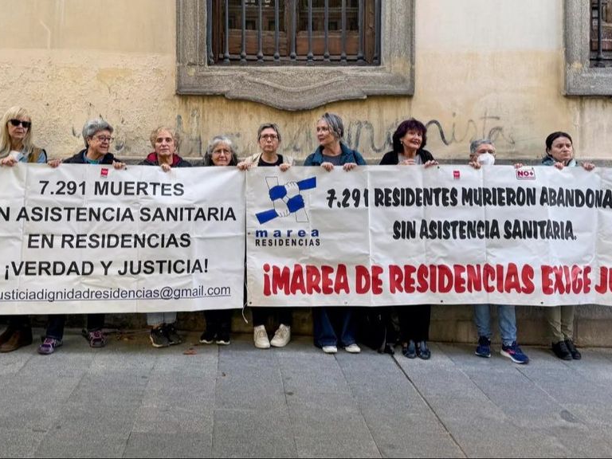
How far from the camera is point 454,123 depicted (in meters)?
5.68

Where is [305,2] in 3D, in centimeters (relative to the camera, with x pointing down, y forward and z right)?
(-238, 593, 0)

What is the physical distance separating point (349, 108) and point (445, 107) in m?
0.97

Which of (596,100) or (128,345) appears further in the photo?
(596,100)

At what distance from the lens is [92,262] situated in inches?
181

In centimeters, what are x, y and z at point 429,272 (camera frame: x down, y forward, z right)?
(37, 477, 104)

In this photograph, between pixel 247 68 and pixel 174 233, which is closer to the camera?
pixel 174 233

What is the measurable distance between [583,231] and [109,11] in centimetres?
489

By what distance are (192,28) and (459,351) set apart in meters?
4.00

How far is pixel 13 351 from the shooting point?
4591 millimetres

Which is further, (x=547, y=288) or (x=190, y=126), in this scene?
(x=190, y=126)

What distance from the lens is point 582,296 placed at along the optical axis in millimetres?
4835

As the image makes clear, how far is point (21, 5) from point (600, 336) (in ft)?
21.1

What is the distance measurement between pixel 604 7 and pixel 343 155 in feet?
11.3

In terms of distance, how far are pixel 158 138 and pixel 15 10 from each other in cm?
226

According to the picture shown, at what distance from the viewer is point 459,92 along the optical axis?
5.68 meters

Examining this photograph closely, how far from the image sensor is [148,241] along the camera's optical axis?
4.67 m

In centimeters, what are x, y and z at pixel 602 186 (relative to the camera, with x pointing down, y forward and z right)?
(-38, 491, 257)

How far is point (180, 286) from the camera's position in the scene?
184 inches

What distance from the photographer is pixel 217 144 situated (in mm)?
4920

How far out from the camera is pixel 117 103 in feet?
18.4
